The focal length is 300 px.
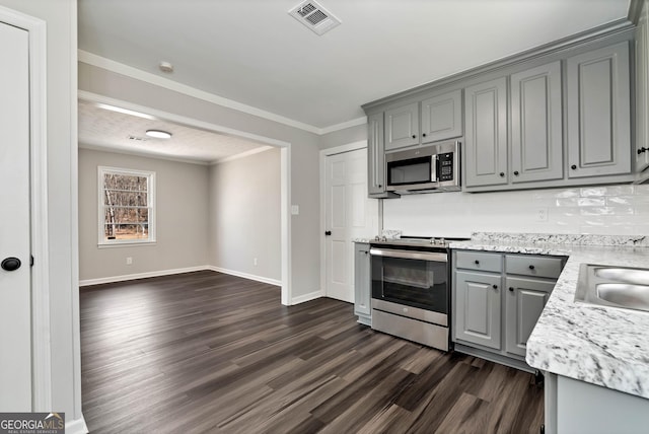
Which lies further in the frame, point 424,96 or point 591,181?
point 424,96

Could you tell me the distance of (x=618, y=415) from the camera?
0.45 m

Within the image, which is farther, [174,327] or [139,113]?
[174,327]

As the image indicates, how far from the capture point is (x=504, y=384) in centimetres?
204

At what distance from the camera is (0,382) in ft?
4.50

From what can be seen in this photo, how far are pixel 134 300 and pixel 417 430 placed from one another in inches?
164

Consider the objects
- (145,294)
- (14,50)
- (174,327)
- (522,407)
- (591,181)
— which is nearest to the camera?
(14,50)

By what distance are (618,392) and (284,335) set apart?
9.13ft

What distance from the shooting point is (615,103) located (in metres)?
2.09

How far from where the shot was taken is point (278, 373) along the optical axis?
222cm

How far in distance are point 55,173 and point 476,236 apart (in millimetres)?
3220

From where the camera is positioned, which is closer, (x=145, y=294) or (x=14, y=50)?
(x=14, y=50)

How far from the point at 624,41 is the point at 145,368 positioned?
4228 millimetres

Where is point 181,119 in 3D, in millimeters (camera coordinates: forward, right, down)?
(2922, -1411, -962)

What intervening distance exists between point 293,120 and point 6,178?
3.04 meters

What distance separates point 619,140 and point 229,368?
3287 millimetres

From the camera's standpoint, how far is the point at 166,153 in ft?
19.3

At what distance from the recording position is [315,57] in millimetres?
2479

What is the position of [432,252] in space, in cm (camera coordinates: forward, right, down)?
(261, 95, 32)

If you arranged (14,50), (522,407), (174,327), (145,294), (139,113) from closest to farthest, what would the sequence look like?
(14,50)
(522,407)
(139,113)
(174,327)
(145,294)

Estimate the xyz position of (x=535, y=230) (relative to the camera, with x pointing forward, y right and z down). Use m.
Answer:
(2.60, 1.85, 0.12)

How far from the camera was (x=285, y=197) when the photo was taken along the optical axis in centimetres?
399

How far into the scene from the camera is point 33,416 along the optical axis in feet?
4.82
